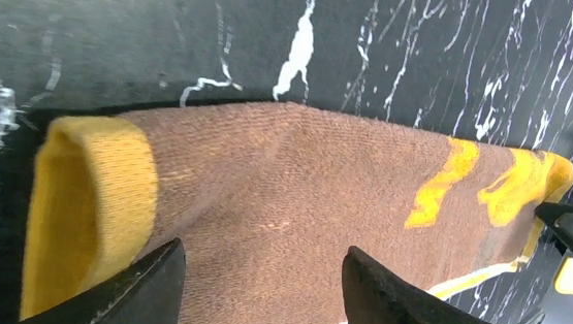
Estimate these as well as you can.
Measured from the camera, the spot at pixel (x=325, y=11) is 0.162 m away.
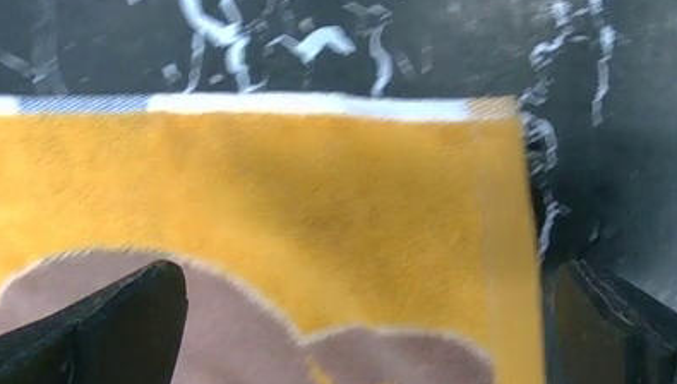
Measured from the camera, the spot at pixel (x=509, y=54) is 0.196 m away.
